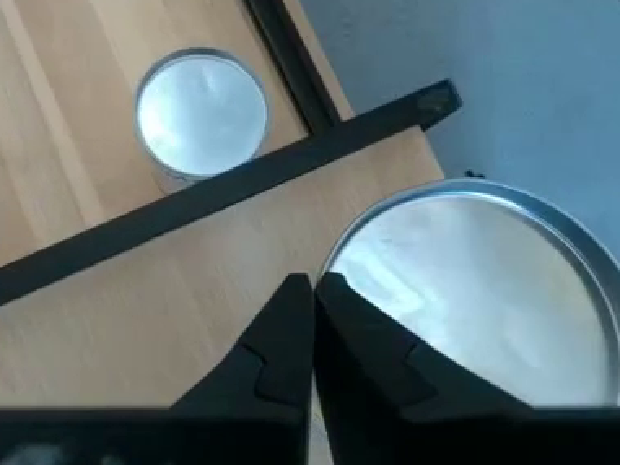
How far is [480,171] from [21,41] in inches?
43.21

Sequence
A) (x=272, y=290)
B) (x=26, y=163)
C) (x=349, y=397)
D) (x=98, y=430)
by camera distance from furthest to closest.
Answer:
1. (x=26, y=163)
2. (x=272, y=290)
3. (x=349, y=397)
4. (x=98, y=430)

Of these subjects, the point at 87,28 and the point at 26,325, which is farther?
the point at 87,28

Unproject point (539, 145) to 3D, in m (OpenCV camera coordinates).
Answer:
(0.540, -0.208, 1.302)

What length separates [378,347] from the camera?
0.076 meters

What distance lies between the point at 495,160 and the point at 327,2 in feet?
1.768

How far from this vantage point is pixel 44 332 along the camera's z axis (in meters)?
0.182

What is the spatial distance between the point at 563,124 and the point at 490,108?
19.0cm

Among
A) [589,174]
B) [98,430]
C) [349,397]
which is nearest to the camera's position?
[98,430]

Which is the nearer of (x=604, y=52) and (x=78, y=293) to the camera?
(x=78, y=293)

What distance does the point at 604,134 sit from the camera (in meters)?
1.342

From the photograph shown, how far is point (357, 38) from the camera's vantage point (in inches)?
48.89

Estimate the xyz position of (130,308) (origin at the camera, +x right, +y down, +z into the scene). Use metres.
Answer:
(-0.065, 0.027, 0.189)

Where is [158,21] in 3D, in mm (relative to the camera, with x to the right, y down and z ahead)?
(-105, -146, 354)

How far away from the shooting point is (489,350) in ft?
0.685

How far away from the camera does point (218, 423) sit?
35 millimetres

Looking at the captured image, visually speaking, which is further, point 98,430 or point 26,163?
point 26,163

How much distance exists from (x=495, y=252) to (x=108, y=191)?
24.0 cm

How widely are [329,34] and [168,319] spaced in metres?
1.152

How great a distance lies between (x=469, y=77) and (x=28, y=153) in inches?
45.49

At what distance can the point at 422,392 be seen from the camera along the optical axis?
6.3cm

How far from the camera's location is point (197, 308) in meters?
0.194

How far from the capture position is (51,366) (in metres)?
0.181
